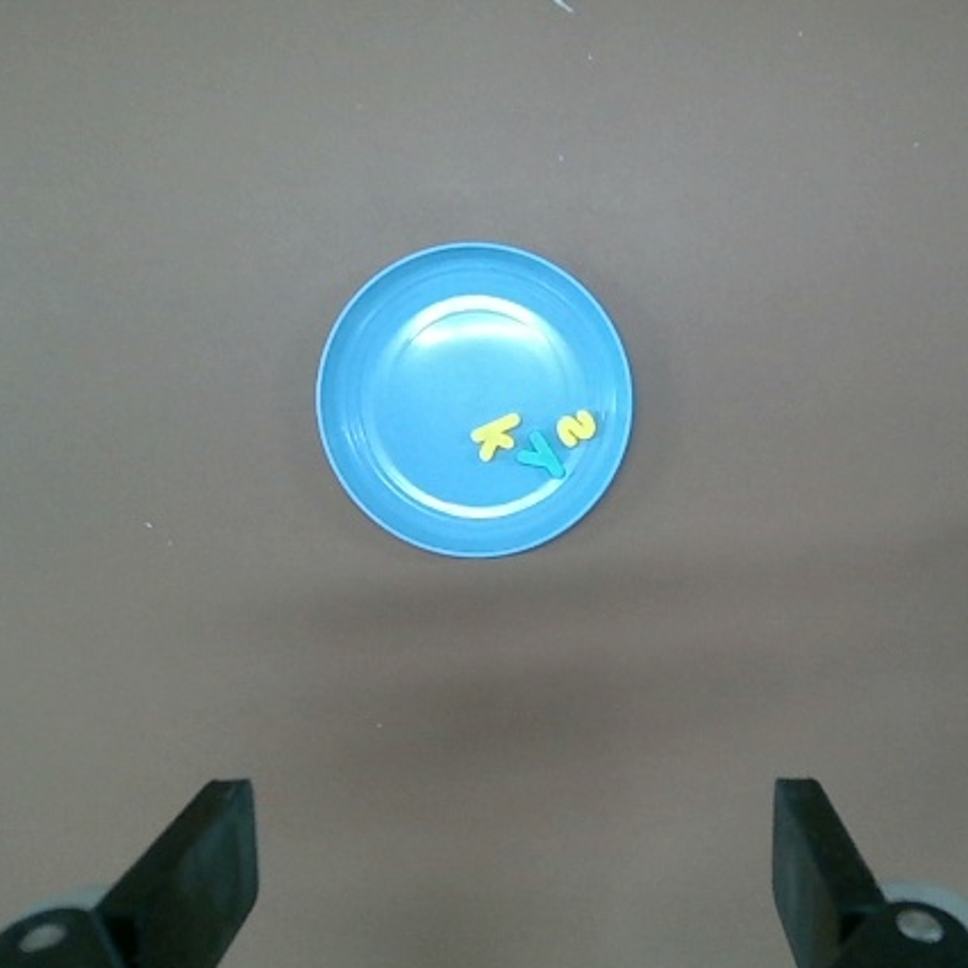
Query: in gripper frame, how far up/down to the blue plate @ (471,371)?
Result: In the gripper's own frame, the vertical correction needed to align with the blue plate @ (471,371) is 8.8cm up.
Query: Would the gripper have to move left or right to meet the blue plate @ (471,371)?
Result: Aligning the TCP with the blue plate @ (471,371) requires a shift to the left.
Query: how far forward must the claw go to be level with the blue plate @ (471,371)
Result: The forward distance from the fingertips along the gripper's pointing direction to the blue plate @ (471,371) is 41.5cm.
